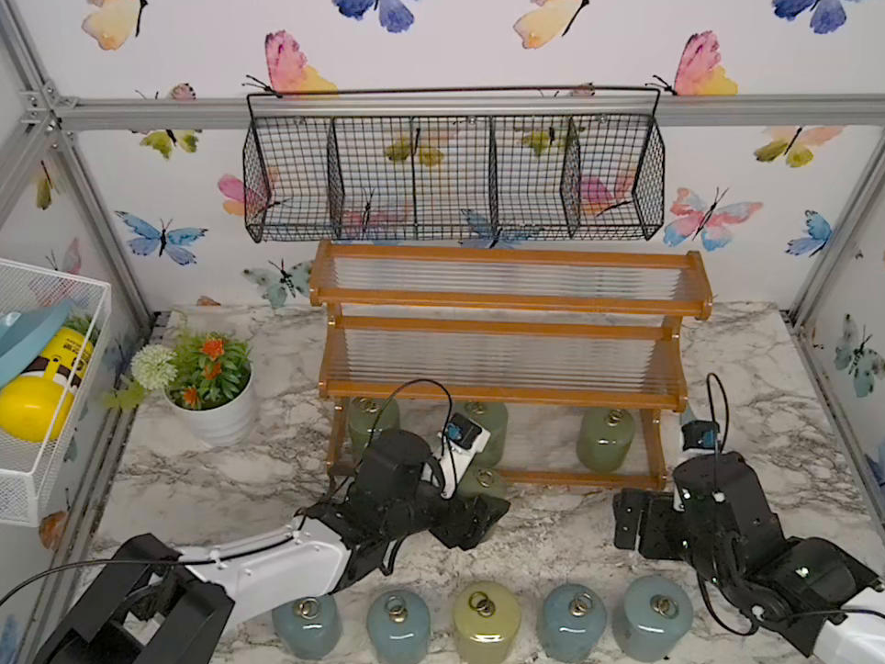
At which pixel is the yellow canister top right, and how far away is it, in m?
(487, 620), 0.805 m
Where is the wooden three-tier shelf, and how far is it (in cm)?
(565, 365), 116.5 cm
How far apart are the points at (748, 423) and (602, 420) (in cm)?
28.8
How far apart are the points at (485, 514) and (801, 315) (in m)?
0.800
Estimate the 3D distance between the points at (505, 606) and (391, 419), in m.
0.308
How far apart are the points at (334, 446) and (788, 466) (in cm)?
68.2
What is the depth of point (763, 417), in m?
1.098
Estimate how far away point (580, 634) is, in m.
0.808
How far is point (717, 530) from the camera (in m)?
0.602
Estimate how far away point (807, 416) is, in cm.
110.0
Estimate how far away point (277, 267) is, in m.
1.196
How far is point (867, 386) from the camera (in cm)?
109.5
